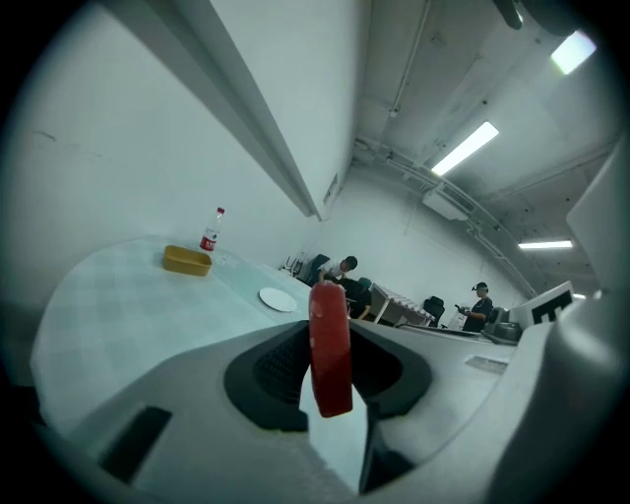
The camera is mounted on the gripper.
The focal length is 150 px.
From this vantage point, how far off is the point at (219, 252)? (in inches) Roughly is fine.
I'd estimate 28 in.

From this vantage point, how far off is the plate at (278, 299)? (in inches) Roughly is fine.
I'd estimate 22 in.

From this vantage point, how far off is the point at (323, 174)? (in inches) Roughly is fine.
I'd estimate 66 in.

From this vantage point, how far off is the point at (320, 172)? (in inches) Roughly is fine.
I'd estimate 62 in.

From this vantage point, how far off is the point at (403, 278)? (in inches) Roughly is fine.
I'd estimate 117 in.

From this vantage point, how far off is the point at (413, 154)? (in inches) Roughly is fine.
I'd estimate 84 in.

